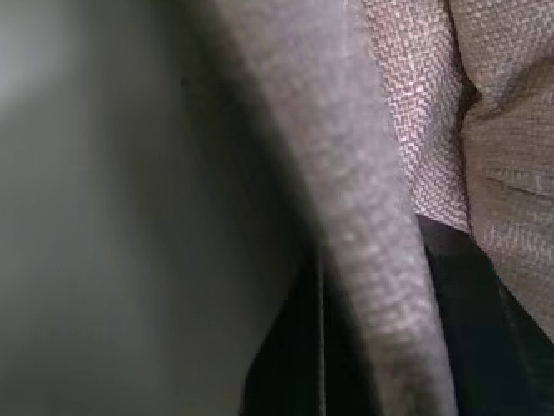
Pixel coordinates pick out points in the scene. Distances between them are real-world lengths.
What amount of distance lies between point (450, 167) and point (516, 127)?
0.013 m

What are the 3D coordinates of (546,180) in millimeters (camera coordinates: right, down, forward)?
(34, -4, 83)

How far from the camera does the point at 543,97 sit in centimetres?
8.0

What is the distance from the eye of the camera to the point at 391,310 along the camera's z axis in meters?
0.063

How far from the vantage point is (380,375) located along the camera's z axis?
6.1 cm

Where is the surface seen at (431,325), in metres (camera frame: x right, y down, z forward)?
(0.015, 0.011, 0.063)

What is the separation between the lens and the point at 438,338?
63 millimetres

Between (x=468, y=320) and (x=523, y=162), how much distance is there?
0.097 ft

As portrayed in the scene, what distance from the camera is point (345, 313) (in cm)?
6.4

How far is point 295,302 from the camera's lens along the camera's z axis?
69mm

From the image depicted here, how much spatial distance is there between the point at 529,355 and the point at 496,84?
39 mm

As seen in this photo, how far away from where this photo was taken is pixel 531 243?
8.7cm

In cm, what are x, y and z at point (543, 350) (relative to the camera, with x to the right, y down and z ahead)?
(2.5, 1.4, 6.3)

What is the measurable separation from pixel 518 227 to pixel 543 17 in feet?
0.090

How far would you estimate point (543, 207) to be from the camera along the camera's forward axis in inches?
3.34

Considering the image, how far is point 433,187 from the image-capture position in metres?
0.095
